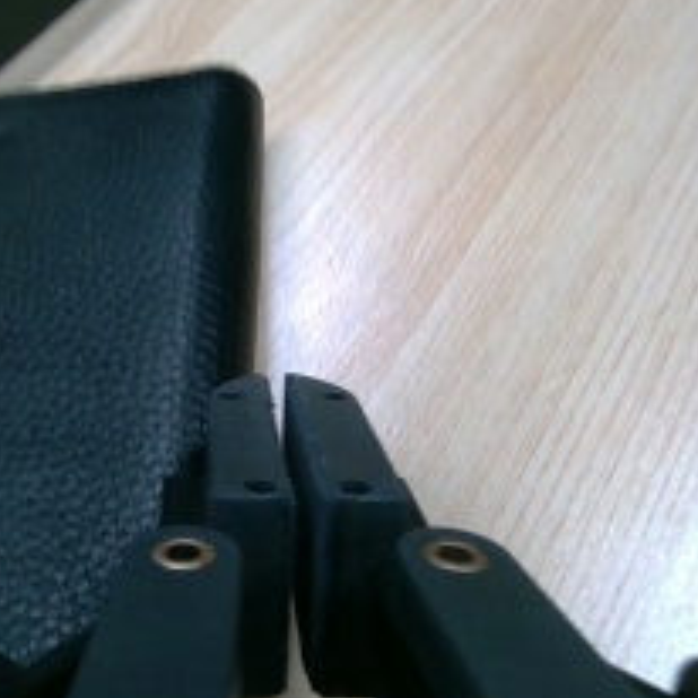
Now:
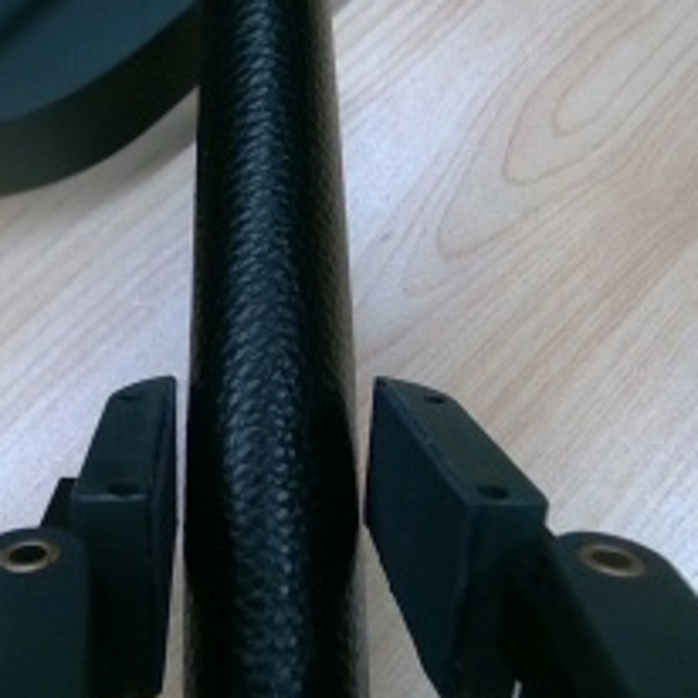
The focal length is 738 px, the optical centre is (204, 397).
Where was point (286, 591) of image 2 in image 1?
moved
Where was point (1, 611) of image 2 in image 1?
on the gripper
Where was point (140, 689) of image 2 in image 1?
on the gripper
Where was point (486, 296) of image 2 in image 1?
hidden
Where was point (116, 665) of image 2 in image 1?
on the gripper
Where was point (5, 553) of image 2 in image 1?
on the gripper
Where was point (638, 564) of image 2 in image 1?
on the gripper
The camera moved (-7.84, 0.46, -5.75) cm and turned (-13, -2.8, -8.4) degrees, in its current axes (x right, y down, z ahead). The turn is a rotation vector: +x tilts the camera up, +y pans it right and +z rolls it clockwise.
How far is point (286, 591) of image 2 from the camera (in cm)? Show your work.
Same point in image 1: it moved, so can't triangulate
Estimated depth ≈ 8.9 cm
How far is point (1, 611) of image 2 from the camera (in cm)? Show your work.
Same point in image 1: it moves with the camera, so can't triangulate
Estimated depth ≈ 6.4 cm
